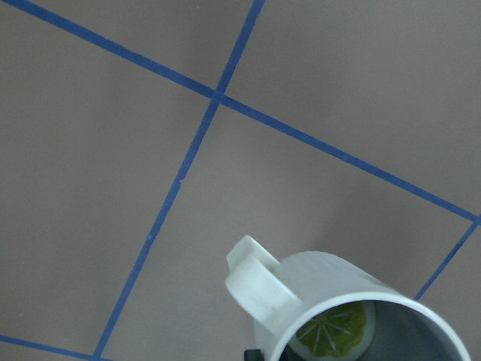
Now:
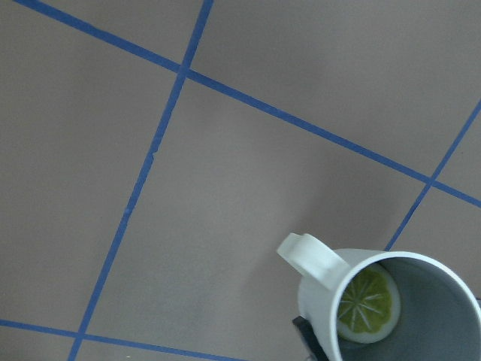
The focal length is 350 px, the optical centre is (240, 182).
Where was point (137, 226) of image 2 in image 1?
[159, 253]
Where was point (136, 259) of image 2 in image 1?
[156, 286]
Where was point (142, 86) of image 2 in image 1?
[173, 111]
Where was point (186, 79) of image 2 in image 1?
[220, 105]
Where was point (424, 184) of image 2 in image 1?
[470, 223]
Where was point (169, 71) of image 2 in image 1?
[202, 96]
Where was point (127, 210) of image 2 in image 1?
[150, 237]
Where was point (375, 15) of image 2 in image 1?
[429, 42]
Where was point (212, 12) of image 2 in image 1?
[251, 36]
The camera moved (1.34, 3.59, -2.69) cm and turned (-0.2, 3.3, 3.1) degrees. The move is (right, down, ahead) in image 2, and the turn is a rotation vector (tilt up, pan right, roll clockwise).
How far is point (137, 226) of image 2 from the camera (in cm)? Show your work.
Match in image 1: (159, 253)
Lens distortion: small
Without the rotation = (159, 253) rotated by (0.2, -3.3, -3.1) degrees = (142, 258)
Parallax in y = 258 - 226 = 32 px
Pixels from centre = 258 - 182 = 76 px
Depth = (focal length * move down - pixels from centre * move ahead) / parallax = (350 * 3.59 - 76 * (-2.69)) / 32 = (1256.5 - (-204.44)) / 32 = 1460.94 / 32 = 45.7 cm
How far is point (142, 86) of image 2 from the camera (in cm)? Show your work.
Match in image 1: (173, 111)
Lens distortion: small
Without the rotation = (173, 111) rotated by (0.2, -3.3, -3.1) degrees = (148, 113)
Parallax in y = 113 - 86 = 27 px
Pixels from centre = 113 - 182 = -69 px
Depth = (focal length * move down - pixels from centre * move ahead) / parallax = (350 * 3.59 - (-69) * (-2.69)) / 27 = (1256.5 - 185.61) / 27 = 1070.89 / 27 = 39.7 cm
